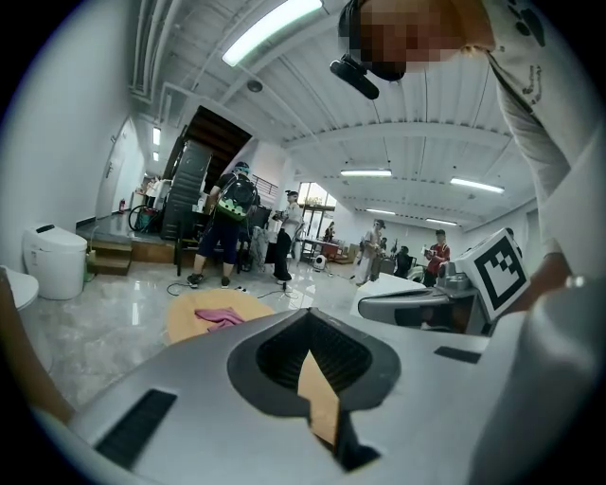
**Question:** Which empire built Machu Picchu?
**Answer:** The Inca Empire.

**Question:** Quick check: how far is the spot at <405, 148> from the pink cloth at <220, 317>? Round it.
**Answer:** Roughly 3.3 m in a straight line.

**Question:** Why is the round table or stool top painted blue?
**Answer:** It isn't blue; it's a light wood colour.

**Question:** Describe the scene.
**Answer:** A wide, fisheye view shows a bright indoor space with white walls, a shiny tiled floor and long ceiling lights. Several people stand around in the background, and one person leans in close at the upper right with their face blurred. In the foreground are grey gripper parts, a black-and-white square marker and a round wooden surface with a cloth on it.

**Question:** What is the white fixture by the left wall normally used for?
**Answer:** It looks like a toilet, which is used for relieving oneself and flushing the waste away.

**Question:** Tell me the distance from the viewpoint to the dark staircase at <220, 138>. Round it.
**Answer:** It's 2.4 m away.

**Question:** I want to know how far the spot at <405, 148> is from the camera. Round it.
**Answer:** It's 2.0 m away.

**Question:** Of the pink cloth at <220, 317> and the spot at <361, 158>, which sits deeper in the scene?
**Answer:** The spot at <361, 158>.

